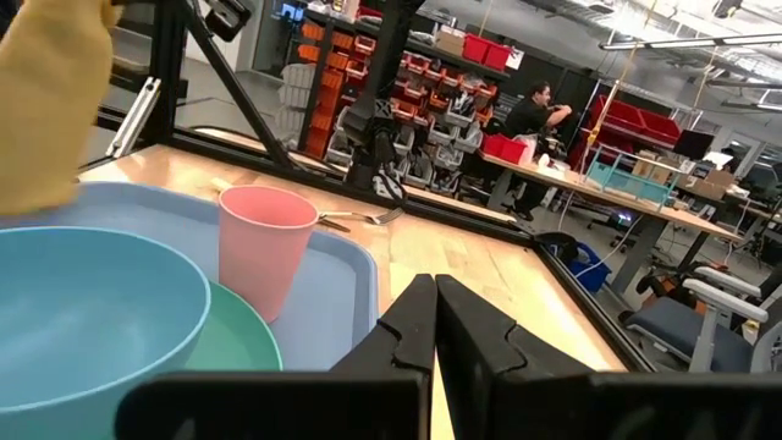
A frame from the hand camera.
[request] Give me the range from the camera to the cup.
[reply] About 31.3cm
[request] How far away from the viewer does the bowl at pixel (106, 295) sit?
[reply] About 26.6cm
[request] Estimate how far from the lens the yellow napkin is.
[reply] About 32.8cm
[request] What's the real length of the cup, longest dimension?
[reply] About 9.7cm
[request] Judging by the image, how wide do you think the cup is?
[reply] About 6.6cm
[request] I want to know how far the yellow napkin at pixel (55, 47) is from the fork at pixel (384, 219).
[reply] About 45.8cm
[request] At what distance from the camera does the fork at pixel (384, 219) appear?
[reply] About 67.0cm
